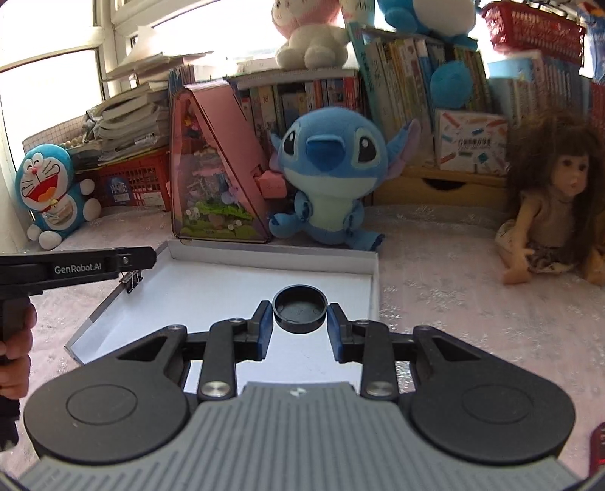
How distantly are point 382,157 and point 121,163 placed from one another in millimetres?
542

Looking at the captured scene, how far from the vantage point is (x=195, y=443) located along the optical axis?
0.126 feet

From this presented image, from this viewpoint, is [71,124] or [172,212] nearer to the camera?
[172,212]

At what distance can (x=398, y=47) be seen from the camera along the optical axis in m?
0.369

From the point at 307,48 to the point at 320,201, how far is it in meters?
0.294

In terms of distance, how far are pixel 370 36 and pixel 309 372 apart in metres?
0.494

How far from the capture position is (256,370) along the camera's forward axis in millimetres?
235

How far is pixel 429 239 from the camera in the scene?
382mm

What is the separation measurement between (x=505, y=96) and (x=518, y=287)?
0.301 m

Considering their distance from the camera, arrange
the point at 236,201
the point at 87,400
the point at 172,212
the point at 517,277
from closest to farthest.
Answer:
1. the point at 87,400
2. the point at 517,277
3. the point at 236,201
4. the point at 172,212

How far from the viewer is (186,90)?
1.050 feet

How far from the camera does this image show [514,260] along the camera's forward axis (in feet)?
0.921

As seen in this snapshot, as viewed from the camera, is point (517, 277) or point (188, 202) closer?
point (517, 277)

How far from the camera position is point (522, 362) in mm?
191

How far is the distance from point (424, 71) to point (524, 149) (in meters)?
0.217

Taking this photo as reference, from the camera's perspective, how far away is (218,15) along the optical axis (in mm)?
527

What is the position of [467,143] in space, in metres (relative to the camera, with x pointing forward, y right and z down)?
(0.365, 0.262, -0.151)

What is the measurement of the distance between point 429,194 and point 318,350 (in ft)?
1.006

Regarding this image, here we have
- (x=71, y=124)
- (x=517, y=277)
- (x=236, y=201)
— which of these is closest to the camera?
(x=517, y=277)

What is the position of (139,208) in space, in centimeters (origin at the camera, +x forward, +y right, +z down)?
(56.6, -36.2, -7.3)

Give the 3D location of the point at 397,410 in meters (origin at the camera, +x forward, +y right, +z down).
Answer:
(0.048, 0.020, 0.035)

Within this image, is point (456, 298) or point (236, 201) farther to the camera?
point (236, 201)

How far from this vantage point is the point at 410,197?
42.4cm
